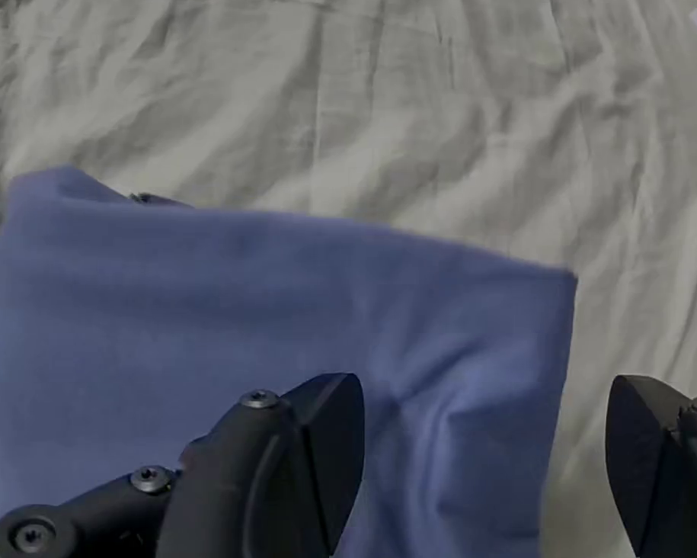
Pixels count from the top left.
Which of the point at [436, 166] and the point at [200, 182] is at the front, depth-wise? Answer in JSON. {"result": "point at [200, 182]"}
If I'm looking through this camera, how far away is the point at [386, 18] (centimetres)? Answer in JSON. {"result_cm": 24.6}
Which is the far one, the point at [581, 11] or the point at [207, 235]? Answer in JSON. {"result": "point at [581, 11]"}
